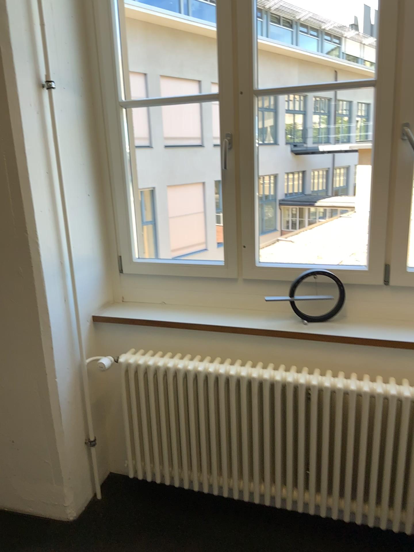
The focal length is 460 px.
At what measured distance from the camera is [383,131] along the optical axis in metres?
1.77

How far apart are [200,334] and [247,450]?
0.53 meters

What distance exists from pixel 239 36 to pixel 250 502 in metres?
2.04

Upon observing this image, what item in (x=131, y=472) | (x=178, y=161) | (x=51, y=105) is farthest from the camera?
(x=178, y=161)

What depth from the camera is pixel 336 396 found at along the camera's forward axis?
5.65 feet

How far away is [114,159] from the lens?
2137 mm

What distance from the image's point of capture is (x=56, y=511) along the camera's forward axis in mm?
2078

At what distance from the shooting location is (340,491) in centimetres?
202

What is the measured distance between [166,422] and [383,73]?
1686mm

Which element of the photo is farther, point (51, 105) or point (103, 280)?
point (103, 280)

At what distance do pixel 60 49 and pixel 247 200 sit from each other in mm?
991

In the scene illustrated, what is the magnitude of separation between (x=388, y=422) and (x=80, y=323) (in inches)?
54.0

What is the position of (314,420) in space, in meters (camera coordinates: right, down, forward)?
(0.43, 0.59, 1.81)

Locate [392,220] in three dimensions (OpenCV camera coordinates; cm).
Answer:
(74, -20, 183)

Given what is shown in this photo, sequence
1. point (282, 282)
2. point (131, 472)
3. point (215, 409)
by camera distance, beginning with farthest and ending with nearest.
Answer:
point (131, 472), point (282, 282), point (215, 409)

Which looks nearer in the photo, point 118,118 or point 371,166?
point 371,166

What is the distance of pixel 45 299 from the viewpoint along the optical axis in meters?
1.85

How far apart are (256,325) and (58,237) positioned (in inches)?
36.0

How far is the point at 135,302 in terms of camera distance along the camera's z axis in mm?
2297

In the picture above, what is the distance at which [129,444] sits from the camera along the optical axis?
223 cm

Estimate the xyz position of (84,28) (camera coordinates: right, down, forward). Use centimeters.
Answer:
(-54, -107, 204)

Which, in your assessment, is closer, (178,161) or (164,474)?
(164,474)

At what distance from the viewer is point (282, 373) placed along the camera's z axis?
1791mm
